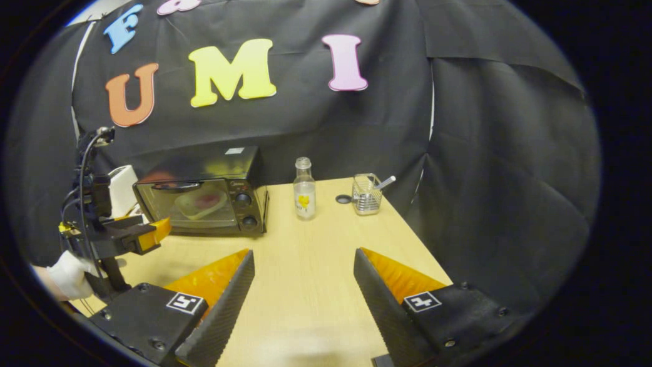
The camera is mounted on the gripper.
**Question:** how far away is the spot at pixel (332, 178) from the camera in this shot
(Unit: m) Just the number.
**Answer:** 0.891

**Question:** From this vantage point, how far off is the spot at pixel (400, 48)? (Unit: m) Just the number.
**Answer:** 0.669

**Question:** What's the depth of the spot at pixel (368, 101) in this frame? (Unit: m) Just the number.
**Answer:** 0.763

